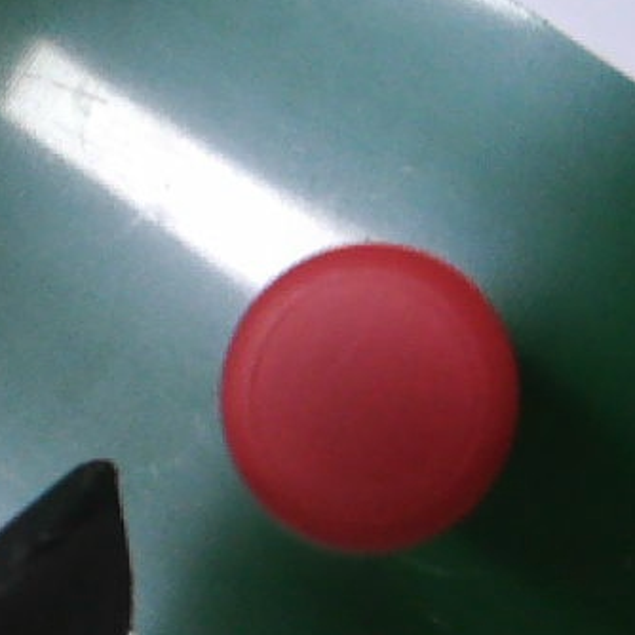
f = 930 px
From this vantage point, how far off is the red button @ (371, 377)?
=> 11.7 centimeters
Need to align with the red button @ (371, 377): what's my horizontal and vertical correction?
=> left by 0.6 centimeters; up by 1.7 centimeters
